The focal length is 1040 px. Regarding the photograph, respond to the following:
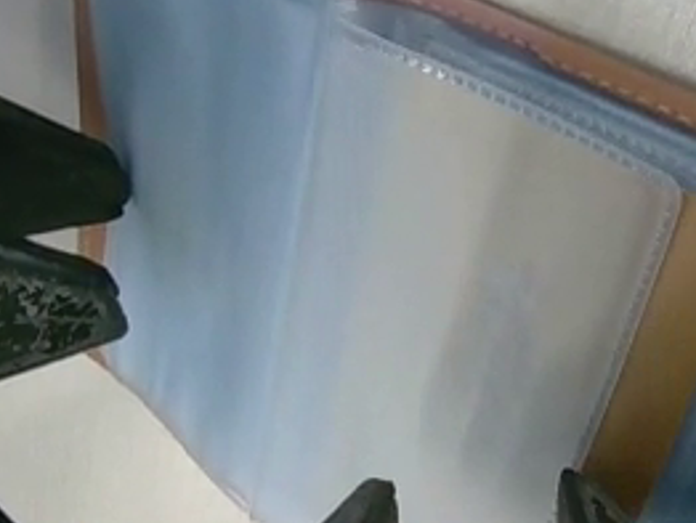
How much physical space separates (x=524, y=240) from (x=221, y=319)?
72mm

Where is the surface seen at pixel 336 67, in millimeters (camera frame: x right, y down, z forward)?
(-1, -29, 160)

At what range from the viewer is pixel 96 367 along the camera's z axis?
24.4cm

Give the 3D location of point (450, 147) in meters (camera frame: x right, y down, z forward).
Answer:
(0.015, -0.016, 0.149)

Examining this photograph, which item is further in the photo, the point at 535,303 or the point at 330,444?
the point at 330,444

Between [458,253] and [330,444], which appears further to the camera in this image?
[330,444]

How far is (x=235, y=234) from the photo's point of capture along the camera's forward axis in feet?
0.611

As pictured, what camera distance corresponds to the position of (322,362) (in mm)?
178

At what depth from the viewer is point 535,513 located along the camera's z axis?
5.99 inches

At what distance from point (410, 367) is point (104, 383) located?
4.03 inches

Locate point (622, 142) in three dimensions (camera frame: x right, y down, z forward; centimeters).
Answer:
(3.5, -1.5, 13.0)

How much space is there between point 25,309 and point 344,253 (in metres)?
0.051

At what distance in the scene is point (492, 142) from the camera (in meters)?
0.144

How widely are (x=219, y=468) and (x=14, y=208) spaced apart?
61 mm

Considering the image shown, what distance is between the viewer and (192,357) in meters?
0.205

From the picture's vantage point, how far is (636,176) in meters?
0.130

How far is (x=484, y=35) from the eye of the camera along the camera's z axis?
0.476 ft

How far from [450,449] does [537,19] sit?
66 millimetres

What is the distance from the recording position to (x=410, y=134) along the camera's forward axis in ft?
0.503
